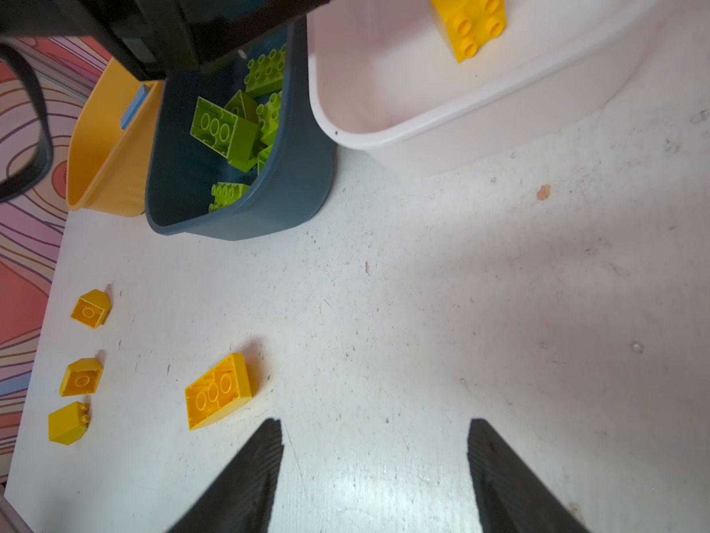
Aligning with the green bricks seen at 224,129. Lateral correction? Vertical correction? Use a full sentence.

The gripper is lined up with the green bricks seen at 224,129 once it moves 115 mm to the left and 71 mm up.

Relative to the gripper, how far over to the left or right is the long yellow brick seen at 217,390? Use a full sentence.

To line the gripper up with the long yellow brick seen at 217,390, it needs to move 113 mm to the left.

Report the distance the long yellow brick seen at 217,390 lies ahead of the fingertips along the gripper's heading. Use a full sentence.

The forward offset of the long yellow brick seen at 217,390 from the gripper's fingertips along the gripper's axis is 102 mm.

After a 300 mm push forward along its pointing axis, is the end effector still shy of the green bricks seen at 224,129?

Nope.

